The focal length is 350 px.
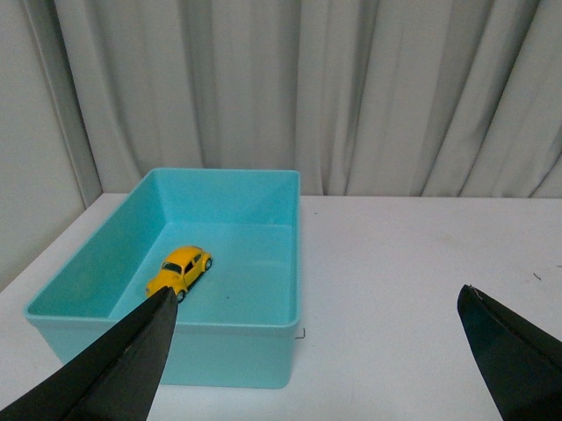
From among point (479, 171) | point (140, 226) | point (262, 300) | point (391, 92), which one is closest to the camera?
point (262, 300)

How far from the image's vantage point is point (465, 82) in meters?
0.564

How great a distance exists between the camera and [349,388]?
0.350m

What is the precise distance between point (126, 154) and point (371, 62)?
1.467 ft

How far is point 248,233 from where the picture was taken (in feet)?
1.915

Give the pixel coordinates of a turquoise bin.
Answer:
[176,354]

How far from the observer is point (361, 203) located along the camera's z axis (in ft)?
2.281

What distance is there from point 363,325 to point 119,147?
504mm

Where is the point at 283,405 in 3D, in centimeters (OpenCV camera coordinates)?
(0.2, 18.2, 33.3)

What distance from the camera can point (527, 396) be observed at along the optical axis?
77 millimetres

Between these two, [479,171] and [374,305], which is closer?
[374,305]

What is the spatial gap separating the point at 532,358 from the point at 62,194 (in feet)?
2.173

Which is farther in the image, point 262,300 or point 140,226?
point 140,226

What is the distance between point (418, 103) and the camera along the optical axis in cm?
57.8

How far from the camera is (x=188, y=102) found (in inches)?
22.60

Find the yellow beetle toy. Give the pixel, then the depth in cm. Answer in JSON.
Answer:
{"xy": [181, 269], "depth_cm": 42.6}

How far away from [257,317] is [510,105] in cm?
52.2

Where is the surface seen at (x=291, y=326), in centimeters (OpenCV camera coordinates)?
(0.8, 8.9, 28.0)

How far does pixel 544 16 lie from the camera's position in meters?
0.496
